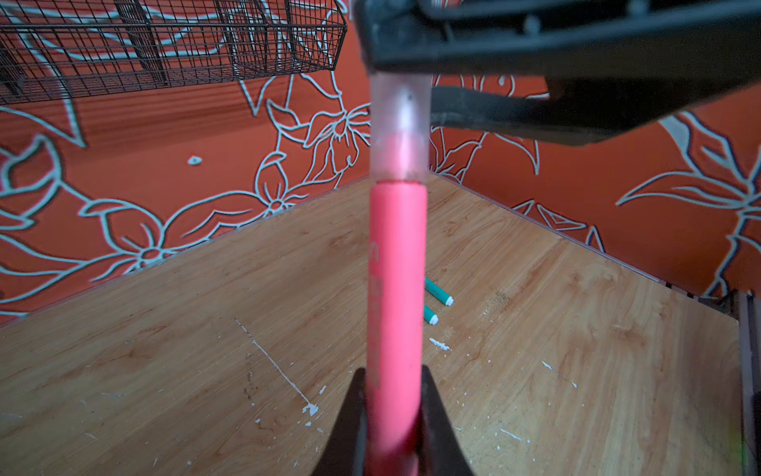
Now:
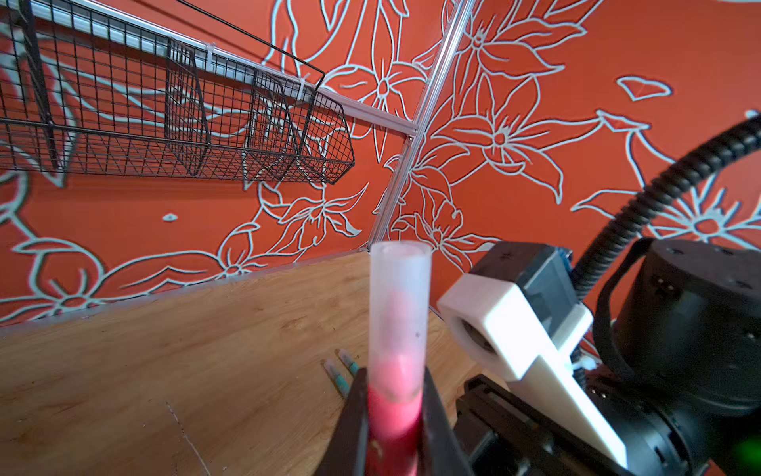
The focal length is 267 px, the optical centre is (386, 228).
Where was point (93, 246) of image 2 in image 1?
[141, 201]
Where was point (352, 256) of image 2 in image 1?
hidden
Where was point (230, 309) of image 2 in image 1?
[278, 237]
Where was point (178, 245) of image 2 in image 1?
[214, 188]
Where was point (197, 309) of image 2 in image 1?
[249, 242]
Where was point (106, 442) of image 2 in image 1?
[192, 351]
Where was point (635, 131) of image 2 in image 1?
out of view
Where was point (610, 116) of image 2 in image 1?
out of view
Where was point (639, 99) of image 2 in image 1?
out of view
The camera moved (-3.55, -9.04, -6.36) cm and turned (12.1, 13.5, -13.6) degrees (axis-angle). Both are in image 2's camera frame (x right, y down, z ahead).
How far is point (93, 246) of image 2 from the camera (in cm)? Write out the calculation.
Same point in image 1: (141, 201)
Lens distortion: small
Without the rotation = (141, 201) rotated by (-12.1, -13.5, 13.6) degrees = (12, 176)
Disparity in x = 12 − 93 = -81 px
Pixels from centre = 12 − 386 = -374 px
Depth = (focal length × move right − pixels from centre × move ahead) ÷ disparity = (267 × (-3.55) − (-374) × (-6.36)) ÷ (-81) = (-947.85 − 2378.64) ÷ (-81) = -3326.49 ÷ (-81) = 41.1 cm
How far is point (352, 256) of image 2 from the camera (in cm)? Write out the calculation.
Same point in image 1: hidden, so can't triangulate
Estimated depth ≈ 83.5 cm
